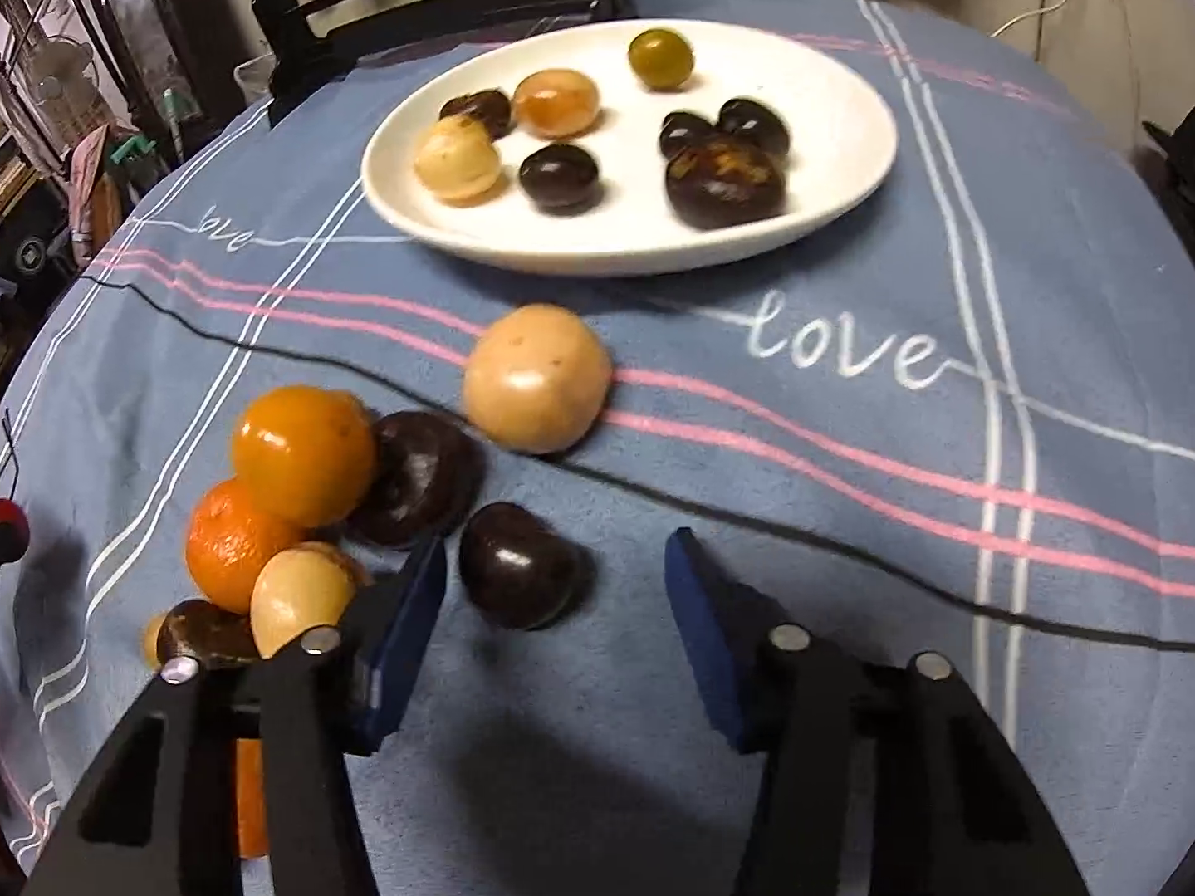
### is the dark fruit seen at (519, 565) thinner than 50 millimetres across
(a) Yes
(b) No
a

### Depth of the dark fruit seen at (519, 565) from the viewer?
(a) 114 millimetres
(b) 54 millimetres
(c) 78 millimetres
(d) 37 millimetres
a

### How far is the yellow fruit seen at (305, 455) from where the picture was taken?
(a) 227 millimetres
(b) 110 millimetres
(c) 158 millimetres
b

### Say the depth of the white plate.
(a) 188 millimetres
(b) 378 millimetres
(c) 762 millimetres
a

